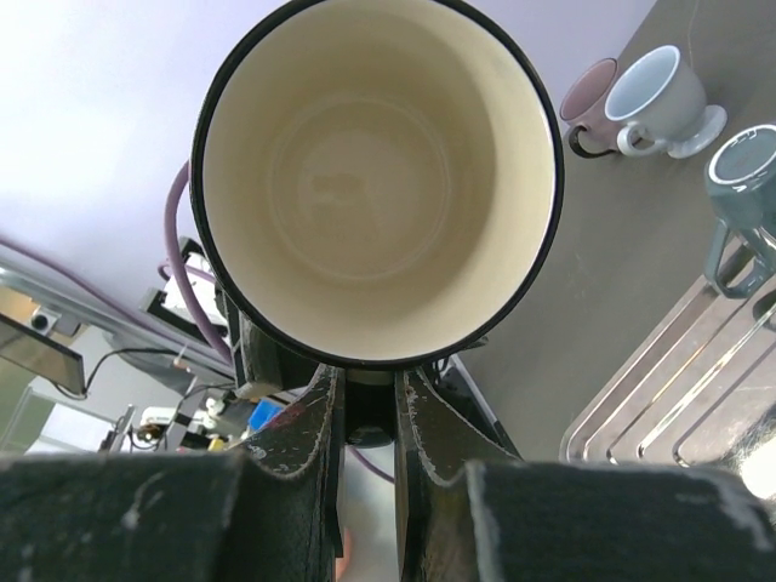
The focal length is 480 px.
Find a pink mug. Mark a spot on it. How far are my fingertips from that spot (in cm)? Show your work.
Where the fingertips would meet: at (376, 359), depth ≈ 14.9 cm
Pink mug: at (583, 114), depth ≈ 58.6 cm
Forward = object depth - fingertip depth = 58.6 - 14.9 = 43.7 cm
Right of the fingertips ≈ 24.7 cm
Down from the fingertips ≈ -24.5 cm
Straight-line distance = sqrt(forward^2 + right^2 + down^2) = sqrt(43.7^2 + 24.7^2 + (-24.5)^2) = 55.9 cm
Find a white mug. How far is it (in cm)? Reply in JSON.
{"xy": [658, 96], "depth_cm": 46.1}
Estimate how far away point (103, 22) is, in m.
0.67
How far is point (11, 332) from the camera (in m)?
0.69
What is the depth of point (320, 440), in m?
0.08
